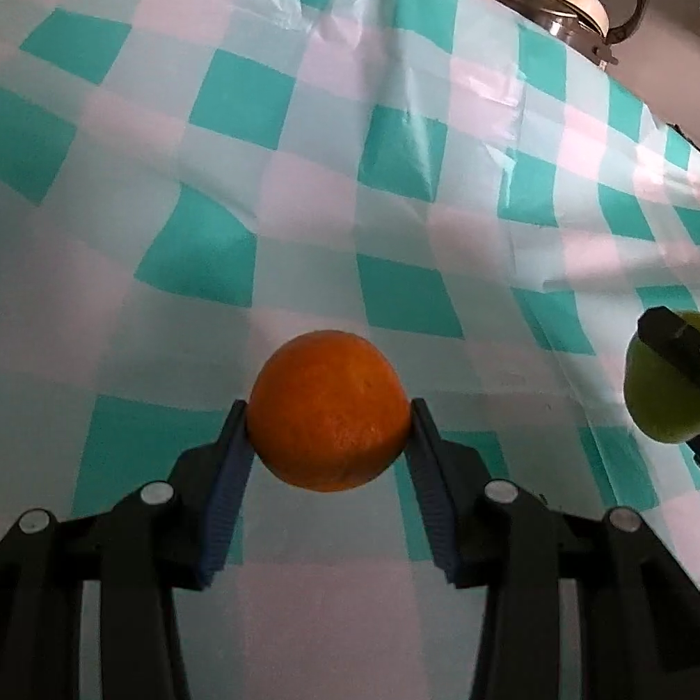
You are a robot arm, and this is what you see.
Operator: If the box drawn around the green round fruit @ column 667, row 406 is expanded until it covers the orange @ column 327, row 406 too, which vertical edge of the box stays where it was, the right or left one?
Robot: right
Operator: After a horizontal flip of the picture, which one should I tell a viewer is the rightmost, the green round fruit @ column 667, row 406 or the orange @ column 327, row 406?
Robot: the orange
